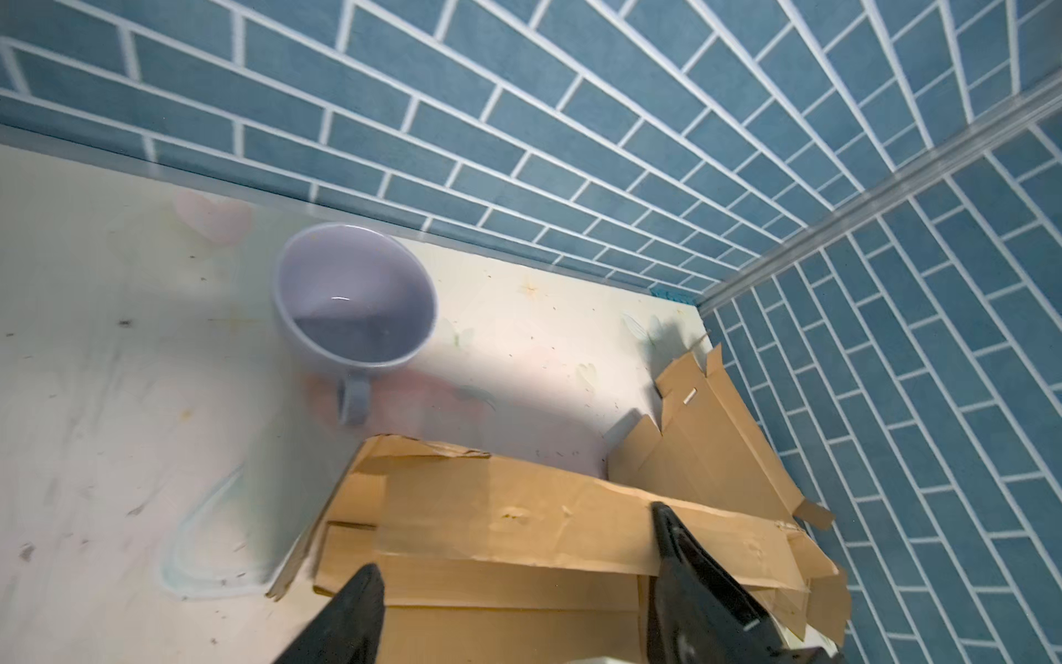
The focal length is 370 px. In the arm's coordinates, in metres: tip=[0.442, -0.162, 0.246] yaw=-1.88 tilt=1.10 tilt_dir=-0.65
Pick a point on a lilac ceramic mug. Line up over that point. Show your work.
Lilac ceramic mug: pixel (355, 304)
Where the gripper would land: (327, 593)
Gap right in the picture: about -0.029 m (as if seen from straight overhead; perspective puts the point's pixel right of the landing spot)
Gap up in the picture: about 0.219 m
Picture right, in the arm's axes = (cos(yaw), sin(yaw)) = (cos(-1.88), sin(-1.88)) = (-0.304, -0.953)
Picture up, in the arm's axes = (-sin(yaw), cos(yaw)) = (0.953, -0.304)
Move = gap right * picture right + gap up * picture up = -0.029 * (-0.304, -0.953) + 0.219 * (0.953, -0.304) = (0.218, -0.039) m
Target = tip + move = (0.442, -0.162) + (0.218, -0.039) = (0.660, -0.201) m
Distance to move = sqrt(0.218^2 + (-0.039)^2) = 0.221 m
Already lined up (within 0.02 m)? 0.221 >= 0.02, so no
